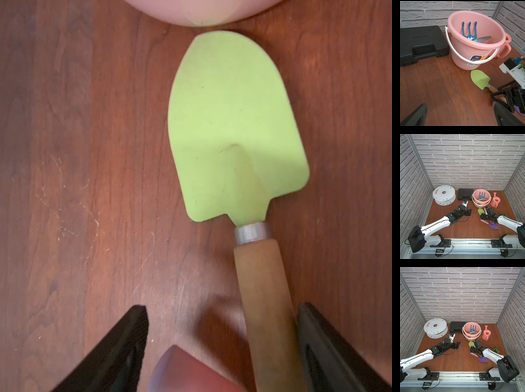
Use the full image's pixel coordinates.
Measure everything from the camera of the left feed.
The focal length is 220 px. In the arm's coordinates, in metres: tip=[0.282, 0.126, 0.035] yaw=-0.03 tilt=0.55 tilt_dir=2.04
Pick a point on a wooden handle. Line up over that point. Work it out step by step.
Wooden handle: pixel (266, 298)
Spot straight below the gripper: (240, 291)
Error right in the picture ≈ 0.018 m
Error up in the picture ≈ 0.011 m, after correcting for the viewing angle (in raw pixels, the point is below the landing spot)
Picture right, in the arm's axes = (cos(yaw), sin(yaw)) = (cos(-0.03), sin(-0.03)) = (1.000, -0.030)
Picture up, in the arm's axes = (-sin(yaw), cos(yaw)) = (0.030, 1.000)
Move = error right × picture right + error up × picture up = 0.018 × (1.000, -0.030) + 0.011 × (0.030, 1.000) = (0.018, 0.010) m
Target = tip + move = (0.282, 0.126) + (0.018, 0.010) = (0.300, 0.136) m
Distance to move = √(0.018² + 0.010²) = 0.021 m
Lined up before the move (within 0.02 m)? 0.021 ≥ 0.02, so no
